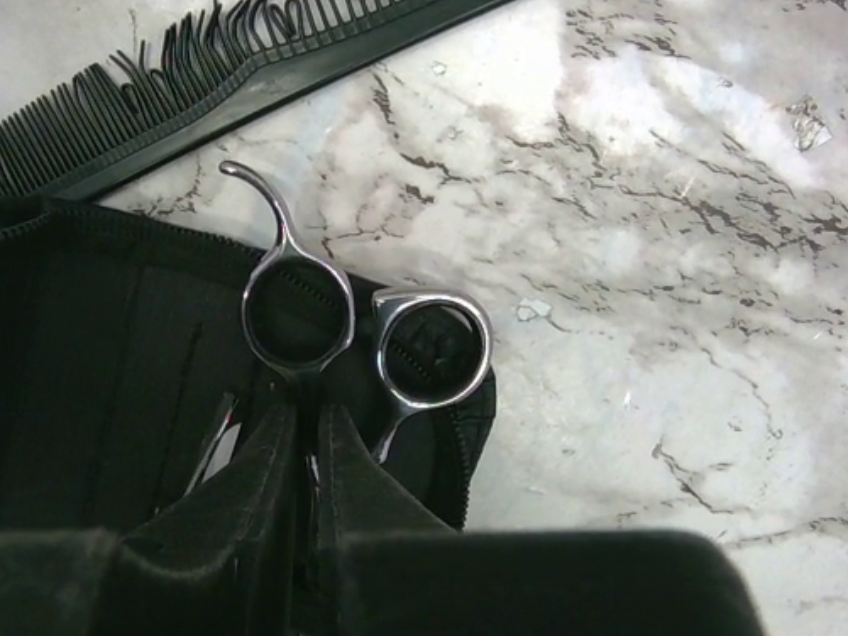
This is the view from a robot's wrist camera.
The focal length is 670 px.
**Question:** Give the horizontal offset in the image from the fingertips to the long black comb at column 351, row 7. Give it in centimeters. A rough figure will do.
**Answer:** Right 1 cm

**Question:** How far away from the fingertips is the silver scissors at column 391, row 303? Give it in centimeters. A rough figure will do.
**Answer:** 3 cm

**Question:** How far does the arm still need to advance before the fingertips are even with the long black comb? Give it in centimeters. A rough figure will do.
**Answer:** 5 cm

